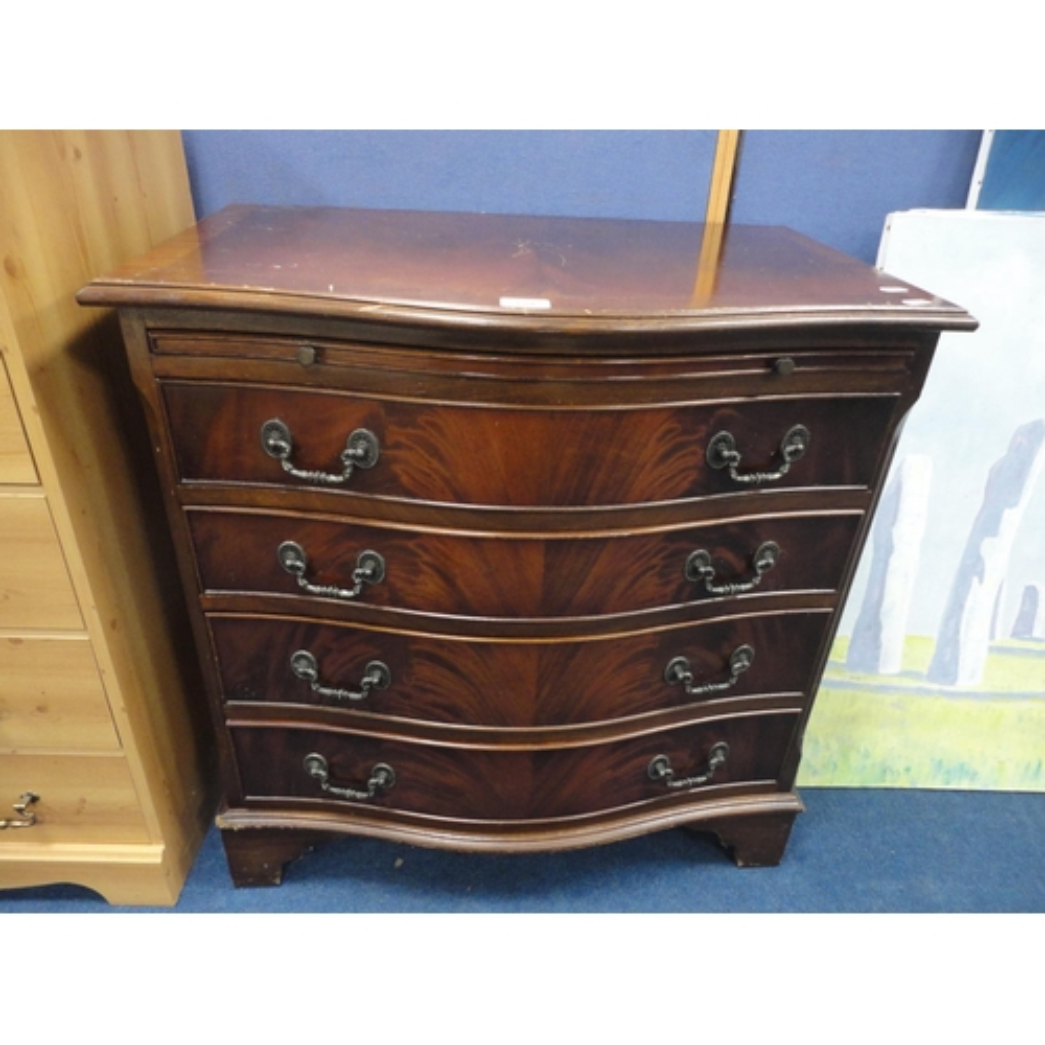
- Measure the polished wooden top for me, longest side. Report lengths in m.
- ~0.791 metres.
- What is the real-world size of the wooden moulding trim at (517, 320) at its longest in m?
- ~0.740 metres.
